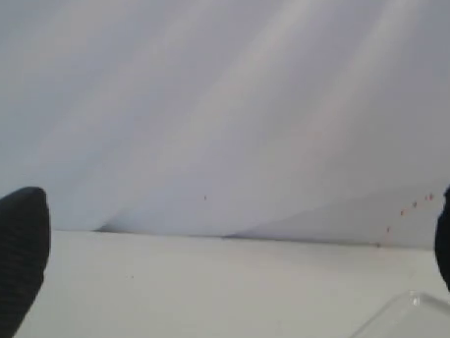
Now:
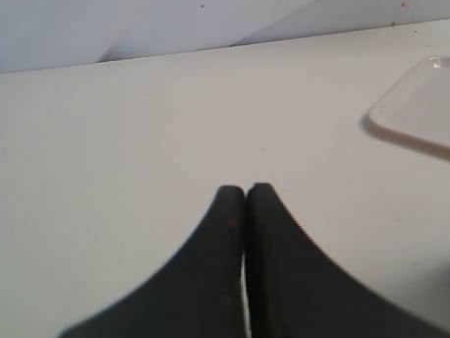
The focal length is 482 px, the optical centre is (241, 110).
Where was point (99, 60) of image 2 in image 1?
[97, 229]
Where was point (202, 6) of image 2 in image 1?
[207, 197]
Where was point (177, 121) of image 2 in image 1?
[163, 315]
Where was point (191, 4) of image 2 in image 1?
[196, 193]
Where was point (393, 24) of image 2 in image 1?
[378, 244]
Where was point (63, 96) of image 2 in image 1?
[57, 264]
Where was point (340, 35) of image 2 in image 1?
[328, 247]
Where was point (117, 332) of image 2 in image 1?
on the gripper
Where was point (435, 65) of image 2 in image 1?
[414, 301]
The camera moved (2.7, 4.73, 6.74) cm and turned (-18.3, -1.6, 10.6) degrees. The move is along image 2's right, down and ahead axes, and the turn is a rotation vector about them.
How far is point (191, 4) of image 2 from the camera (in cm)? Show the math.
Same point in image 1: (196, 193)
Lens distortion: small
Corrected for the turn = (196, 193) rotated by (18.3, 1.6, -10.6) degrees = (211, 44)
Parallax in y = 44 - 4 = 40 px
Pixels from centre = 44 - 110 = -66 px
Depth = (focal length * move down - pixels from centre * move ahead) / parallax = (482 * 4.73 - (-66) * 6.74) / 40 = (2279.86 - (-444.84)) / 40 = 2724.7 / 40 = 68.1 cm
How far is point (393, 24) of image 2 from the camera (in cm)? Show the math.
Same point in image 1: (378, 244)
Lens distortion: small
Corrected for the turn = (378, 244) rotated by (18.3, 1.6, -10.6) degrees = (397, 60)
Parallax in y = 60 - 24 = 36 px
Pixels from centre = 60 - 110 = -50 px
Depth = (focal length * move down - pixels from centre * move ahead) / parallax = (482 * 4.73 - (-50) * 6.74) / 36 = (2279.86 - (-337)) / 36 = 2616.86 / 36 = 72.7 cm
